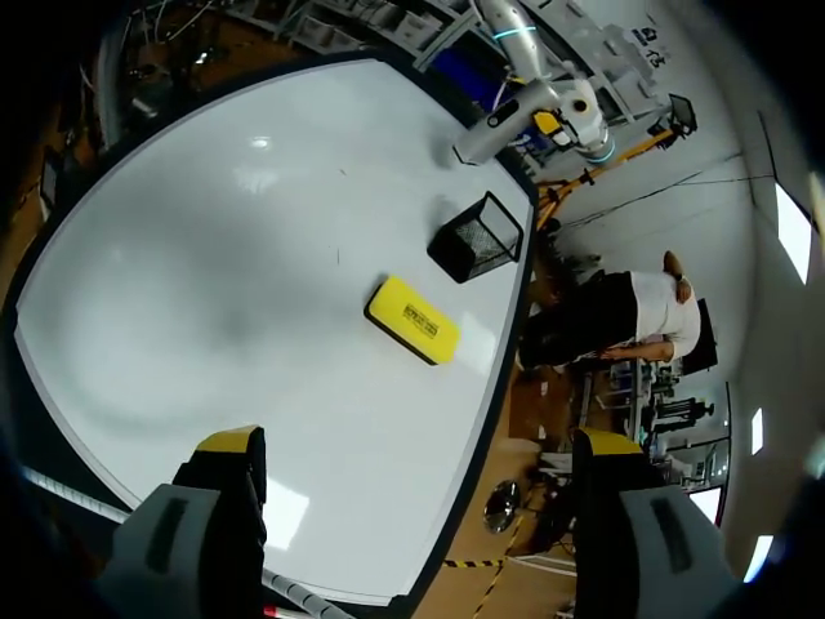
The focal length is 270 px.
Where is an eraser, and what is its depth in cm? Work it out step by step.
Pixel: (413, 319)
Opposite edges: (375, 292), (454, 351)
Apparent size = sqrt((454 - 375)^2 + (351 - 292)^2) = 99 px
True size ≈ 11.2 cm
Distance = focal length * true size / apparent size = 270 * 11.2 / 99 = 30.5 cm
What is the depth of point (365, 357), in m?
0.272
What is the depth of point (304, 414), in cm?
22.1
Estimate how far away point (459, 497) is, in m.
0.291
